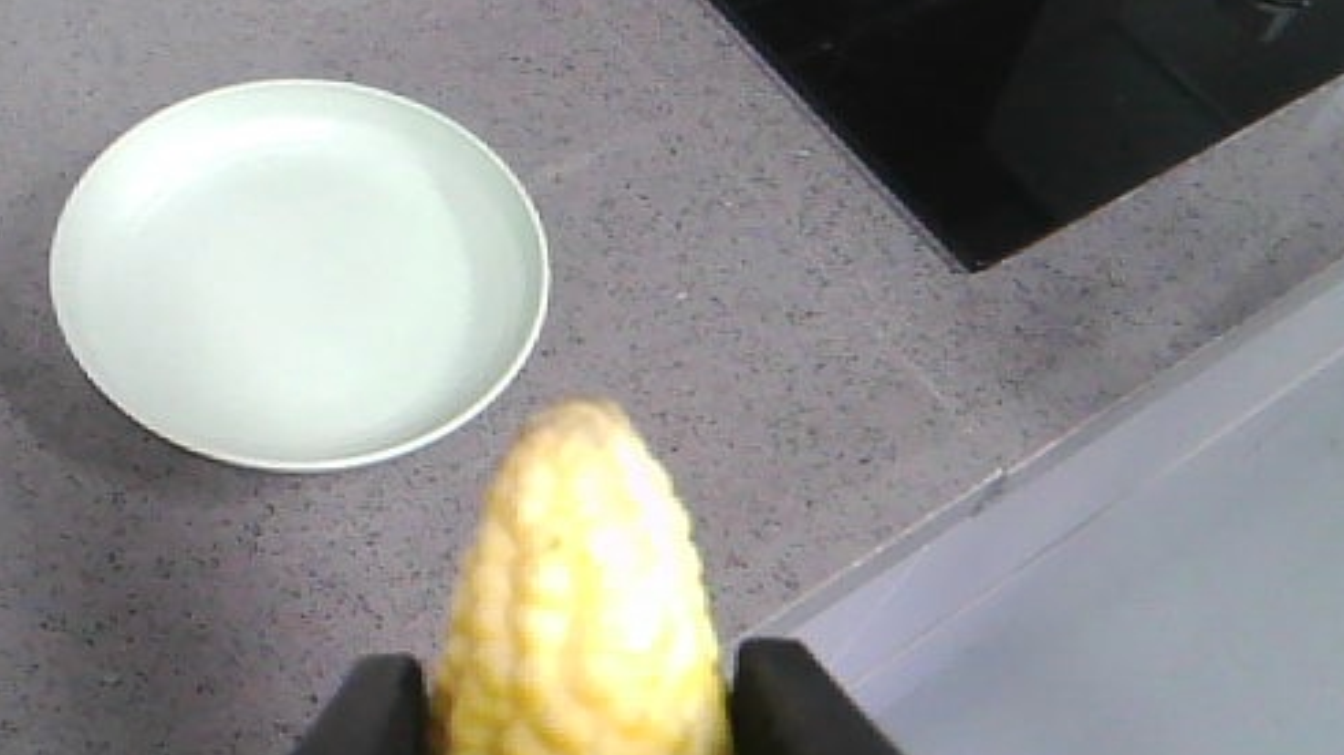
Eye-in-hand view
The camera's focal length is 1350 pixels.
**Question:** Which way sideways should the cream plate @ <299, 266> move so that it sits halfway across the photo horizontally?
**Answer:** right

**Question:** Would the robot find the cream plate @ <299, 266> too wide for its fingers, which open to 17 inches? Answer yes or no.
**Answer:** no

